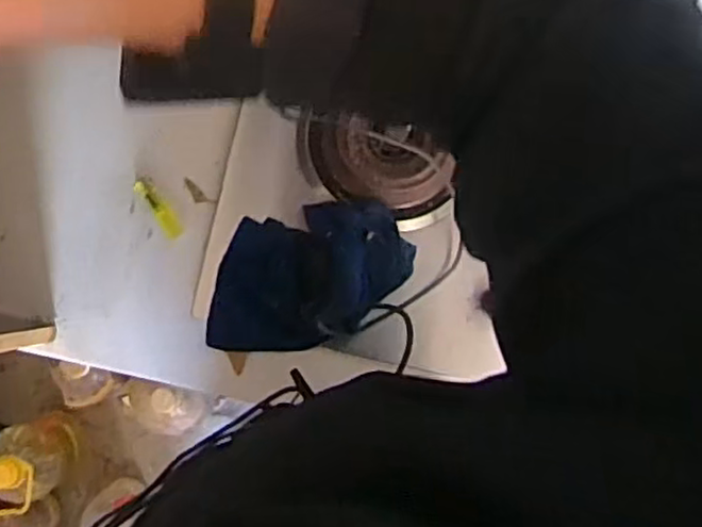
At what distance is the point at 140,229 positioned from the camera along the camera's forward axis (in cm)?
83.6

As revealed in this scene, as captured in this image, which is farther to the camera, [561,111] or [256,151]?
[256,151]

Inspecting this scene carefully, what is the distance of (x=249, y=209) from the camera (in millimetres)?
1129

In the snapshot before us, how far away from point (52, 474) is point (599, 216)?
1.51 meters

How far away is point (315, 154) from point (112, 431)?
104.4 centimetres

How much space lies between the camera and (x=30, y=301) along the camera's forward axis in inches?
33.24

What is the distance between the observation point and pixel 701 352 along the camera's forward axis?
0.914 feet

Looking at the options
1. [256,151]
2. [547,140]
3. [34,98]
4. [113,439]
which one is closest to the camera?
[547,140]

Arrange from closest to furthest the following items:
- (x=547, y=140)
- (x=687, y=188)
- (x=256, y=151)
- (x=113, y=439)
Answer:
(x=687, y=188), (x=547, y=140), (x=256, y=151), (x=113, y=439)

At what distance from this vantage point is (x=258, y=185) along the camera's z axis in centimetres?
113.0

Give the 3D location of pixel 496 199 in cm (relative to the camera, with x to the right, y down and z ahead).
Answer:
(5.9, -2.7, 32.1)

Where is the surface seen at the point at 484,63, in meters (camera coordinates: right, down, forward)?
(0.055, -0.085, 0.321)

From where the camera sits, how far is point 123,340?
82.6 cm

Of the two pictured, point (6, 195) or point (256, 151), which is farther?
point (256, 151)

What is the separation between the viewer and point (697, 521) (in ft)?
0.94

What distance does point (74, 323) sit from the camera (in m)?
0.82

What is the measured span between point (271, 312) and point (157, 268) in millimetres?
143

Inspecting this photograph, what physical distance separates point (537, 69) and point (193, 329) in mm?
613

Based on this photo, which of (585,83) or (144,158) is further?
(144,158)

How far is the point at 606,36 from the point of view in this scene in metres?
0.30

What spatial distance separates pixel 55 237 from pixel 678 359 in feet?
2.32

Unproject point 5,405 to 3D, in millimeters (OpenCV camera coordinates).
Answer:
(-745, 304, 1557)

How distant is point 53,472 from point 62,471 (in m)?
0.03
